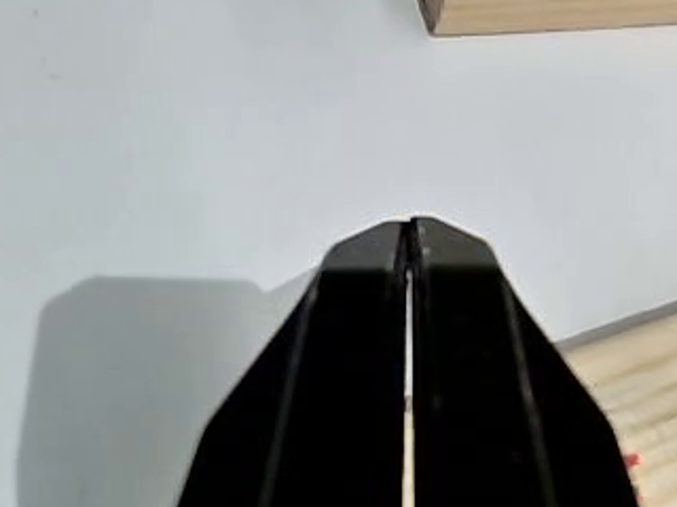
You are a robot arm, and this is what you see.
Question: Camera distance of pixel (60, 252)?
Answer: Depth: 13.4 centimetres.

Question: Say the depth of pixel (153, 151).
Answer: Estimated at 14.3 centimetres.

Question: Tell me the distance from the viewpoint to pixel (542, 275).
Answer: Roughly 14.3 centimetres.

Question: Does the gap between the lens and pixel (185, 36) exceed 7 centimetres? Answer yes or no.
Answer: yes

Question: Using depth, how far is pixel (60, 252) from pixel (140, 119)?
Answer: Somewhere around 3.3 centimetres.

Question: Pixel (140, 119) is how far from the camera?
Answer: Pixel (140, 119) sits about 14.5 centimetres away.

